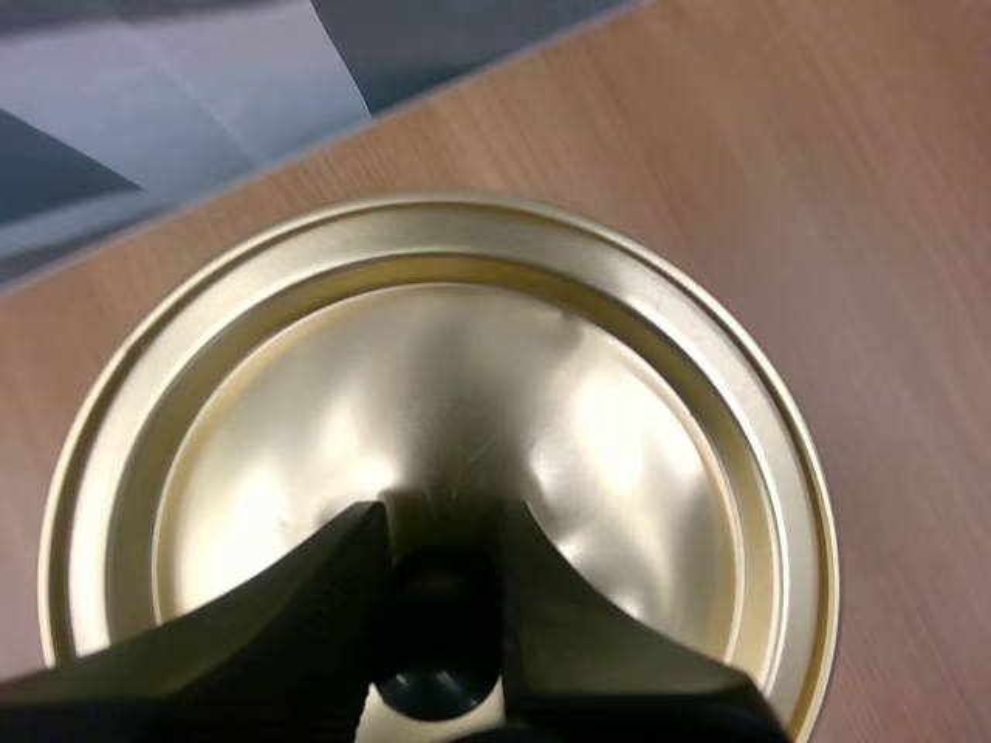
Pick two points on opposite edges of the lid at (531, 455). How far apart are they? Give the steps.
True size ≈ 17.3 cm
Opposite edges: (83, 409), (822, 485)
Apparent size = √((822 - 83)² + (485 - 409)²) = 743 px
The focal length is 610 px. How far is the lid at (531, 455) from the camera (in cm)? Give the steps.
Depth = focal length × true size / apparent size = 610 × 17.3 / 743 = 14.2 cm
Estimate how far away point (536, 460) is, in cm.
14.8
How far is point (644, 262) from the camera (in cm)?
14.6
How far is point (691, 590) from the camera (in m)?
0.147
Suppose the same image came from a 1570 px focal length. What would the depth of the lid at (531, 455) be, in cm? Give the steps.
Depth = focal length × true size / apparent size = 1570 × 17.3 / 743 = 36.6 cm
